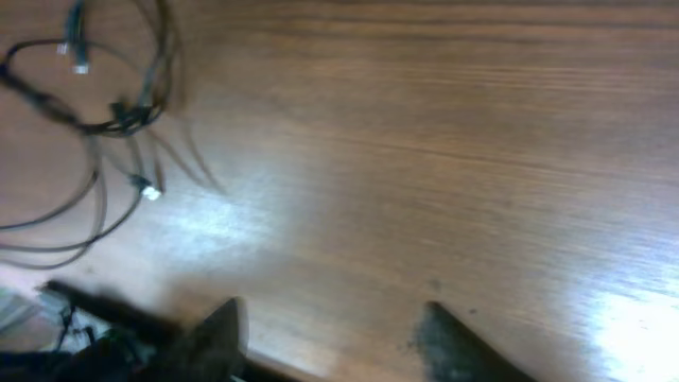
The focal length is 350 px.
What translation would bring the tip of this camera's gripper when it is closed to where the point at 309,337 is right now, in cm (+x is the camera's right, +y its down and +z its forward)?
(-2.5, 10.4, 22.7)

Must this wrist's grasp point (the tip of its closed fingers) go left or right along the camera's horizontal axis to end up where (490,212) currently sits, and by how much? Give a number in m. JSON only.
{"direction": "right", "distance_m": 0.101}

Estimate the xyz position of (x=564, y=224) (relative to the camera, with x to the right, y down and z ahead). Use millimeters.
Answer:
(139, 21, 207)

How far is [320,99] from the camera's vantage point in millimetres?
252

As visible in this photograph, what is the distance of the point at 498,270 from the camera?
23.1 centimetres

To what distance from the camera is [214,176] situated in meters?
0.316

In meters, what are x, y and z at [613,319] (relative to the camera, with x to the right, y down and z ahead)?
(0.171, 0.080, 0.210)

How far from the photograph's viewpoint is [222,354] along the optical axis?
0.075 meters

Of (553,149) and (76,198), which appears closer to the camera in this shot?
(553,149)

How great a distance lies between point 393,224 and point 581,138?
0.417ft

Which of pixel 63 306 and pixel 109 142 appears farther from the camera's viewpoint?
pixel 63 306

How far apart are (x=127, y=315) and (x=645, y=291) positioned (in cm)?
52.8

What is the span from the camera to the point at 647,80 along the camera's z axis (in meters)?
0.174

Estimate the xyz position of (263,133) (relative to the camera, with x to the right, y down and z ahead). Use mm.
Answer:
(-59, -46, 281)

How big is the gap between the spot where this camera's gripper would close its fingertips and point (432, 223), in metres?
0.162

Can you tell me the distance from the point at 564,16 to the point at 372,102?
4.55 inches

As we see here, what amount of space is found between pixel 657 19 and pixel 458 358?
20.2 centimetres

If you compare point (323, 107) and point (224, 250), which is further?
point (224, 250)

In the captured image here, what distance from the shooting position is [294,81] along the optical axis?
0.257 m

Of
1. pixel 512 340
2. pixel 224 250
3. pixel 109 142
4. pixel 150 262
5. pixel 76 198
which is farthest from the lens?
pixel 76 198

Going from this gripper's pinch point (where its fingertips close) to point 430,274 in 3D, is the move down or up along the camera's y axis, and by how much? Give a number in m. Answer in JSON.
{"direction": "down", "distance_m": 0.027}

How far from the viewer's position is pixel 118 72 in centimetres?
33.2

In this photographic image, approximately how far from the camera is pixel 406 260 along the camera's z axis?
0.846ft

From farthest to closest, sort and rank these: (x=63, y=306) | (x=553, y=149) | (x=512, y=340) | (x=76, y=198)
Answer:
1. (x=63, y=306)
2. (x=76, y=198)
3. (x=512, y=340)
4. (x=553, y=149)

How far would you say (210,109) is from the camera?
0.297 m

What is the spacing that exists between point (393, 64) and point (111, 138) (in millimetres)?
310

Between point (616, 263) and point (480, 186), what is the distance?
0.088 m
